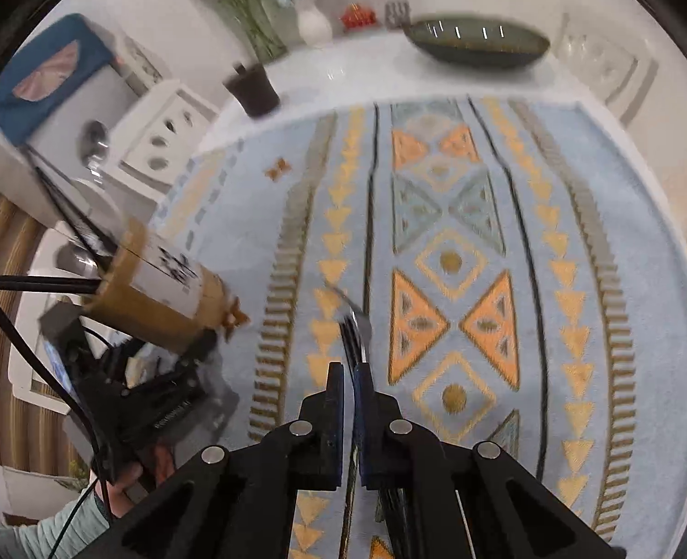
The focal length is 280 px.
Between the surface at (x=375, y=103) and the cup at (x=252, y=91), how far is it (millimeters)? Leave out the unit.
215
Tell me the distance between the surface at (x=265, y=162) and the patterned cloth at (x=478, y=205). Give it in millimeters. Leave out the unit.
278
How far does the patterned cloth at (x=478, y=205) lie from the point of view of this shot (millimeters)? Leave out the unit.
213
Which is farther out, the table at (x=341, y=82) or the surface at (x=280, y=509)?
table at (x=341, y=82)
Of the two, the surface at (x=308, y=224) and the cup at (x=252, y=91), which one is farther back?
cup at (x=252, y=91)
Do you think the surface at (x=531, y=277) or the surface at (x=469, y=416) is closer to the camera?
surface at (x=469, y=416)
